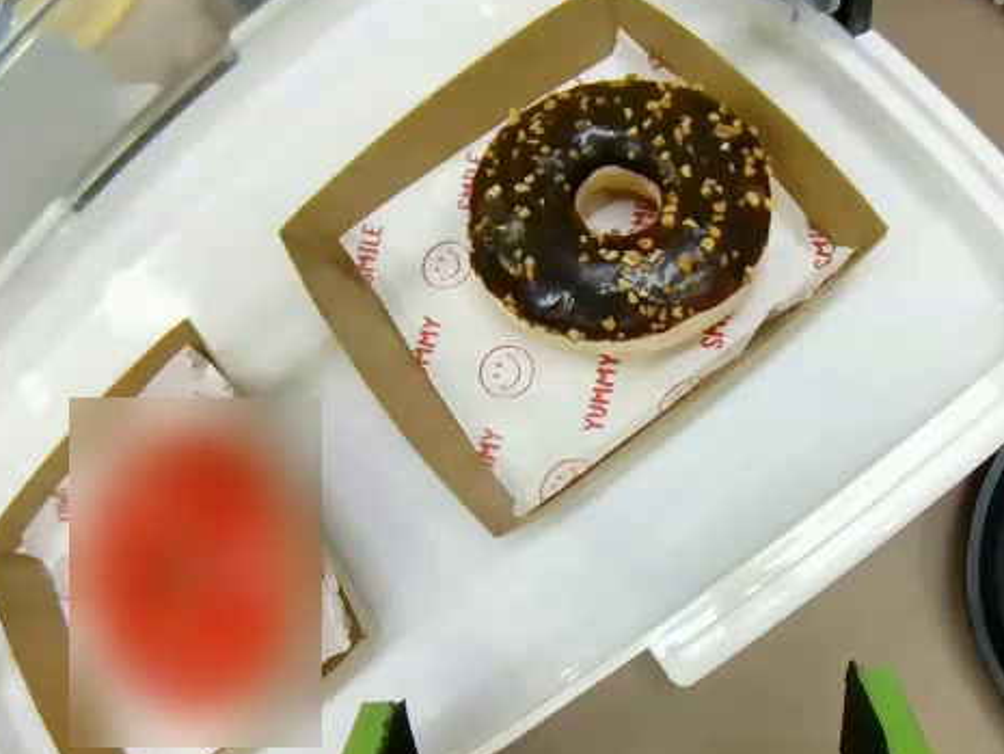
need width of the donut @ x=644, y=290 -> 8.9 cm.
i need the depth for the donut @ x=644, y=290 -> 21.2 cm.
